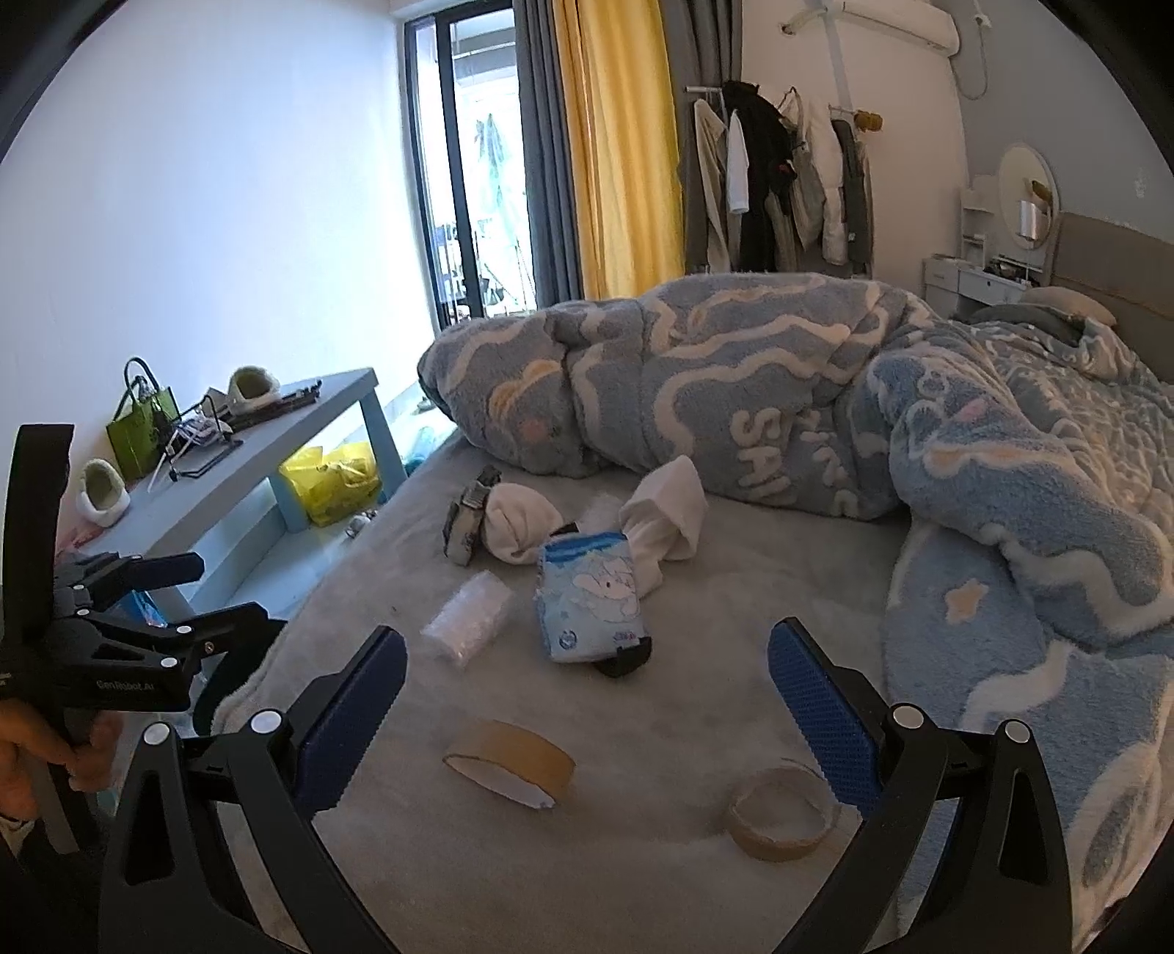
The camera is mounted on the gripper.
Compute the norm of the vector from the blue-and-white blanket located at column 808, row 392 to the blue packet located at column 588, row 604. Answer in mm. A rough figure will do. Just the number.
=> 297
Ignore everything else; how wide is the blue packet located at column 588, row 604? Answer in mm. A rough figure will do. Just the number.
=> 58
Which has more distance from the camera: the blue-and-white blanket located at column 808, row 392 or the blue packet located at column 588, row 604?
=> blue-and-white blanket
